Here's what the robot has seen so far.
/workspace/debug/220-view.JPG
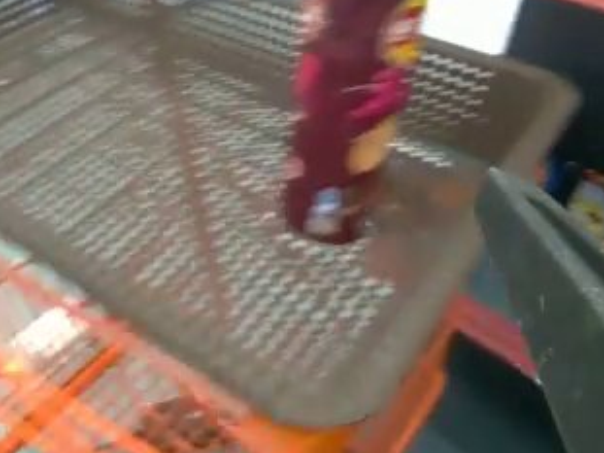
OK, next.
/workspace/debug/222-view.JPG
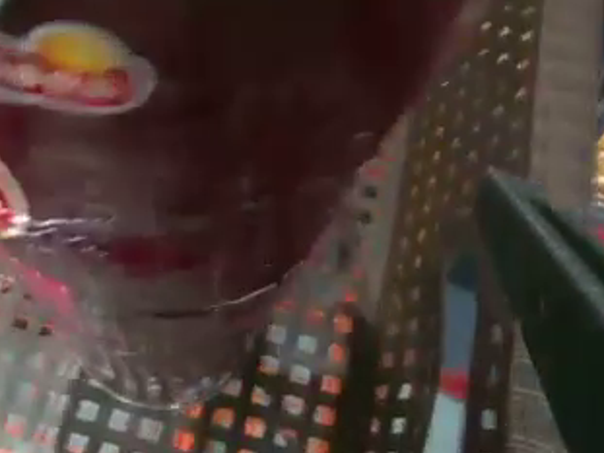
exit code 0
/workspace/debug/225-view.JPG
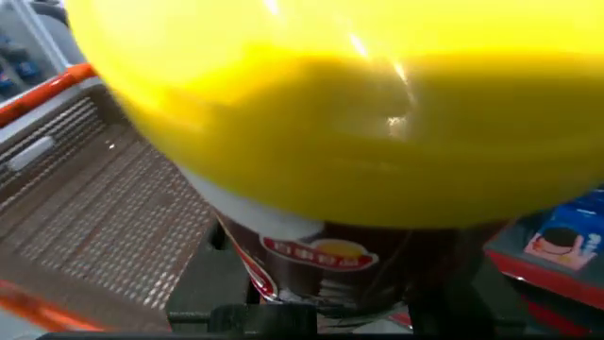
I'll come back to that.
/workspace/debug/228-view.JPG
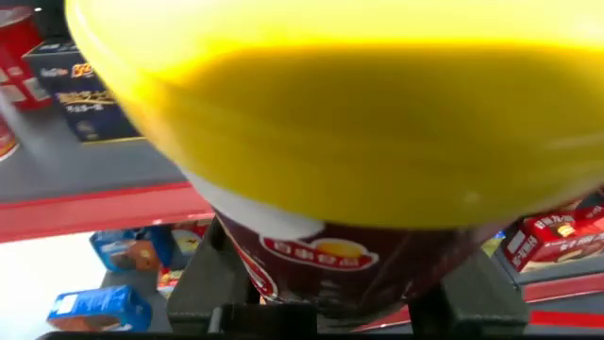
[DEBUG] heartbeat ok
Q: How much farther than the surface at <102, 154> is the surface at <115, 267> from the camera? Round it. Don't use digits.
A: Thirty-three centimetres
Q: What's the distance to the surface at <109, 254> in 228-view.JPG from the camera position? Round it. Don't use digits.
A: Sixty-four centimetres
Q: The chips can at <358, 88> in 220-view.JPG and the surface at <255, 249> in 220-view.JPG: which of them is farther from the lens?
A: The surface at <255, 249> in 220-view.JPG
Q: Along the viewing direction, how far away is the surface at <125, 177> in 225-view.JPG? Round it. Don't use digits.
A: Fifty-two centimetres
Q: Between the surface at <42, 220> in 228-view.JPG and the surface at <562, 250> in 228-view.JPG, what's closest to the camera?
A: The surface at <42, 220> in 228-view.JPG
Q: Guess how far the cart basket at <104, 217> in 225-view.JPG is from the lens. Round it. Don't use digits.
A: Forty-seven centimetres
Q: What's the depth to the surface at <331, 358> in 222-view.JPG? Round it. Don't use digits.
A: Twenty-five centimetres
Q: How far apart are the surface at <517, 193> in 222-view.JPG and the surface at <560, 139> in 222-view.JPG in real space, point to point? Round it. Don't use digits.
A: Eight centimetres
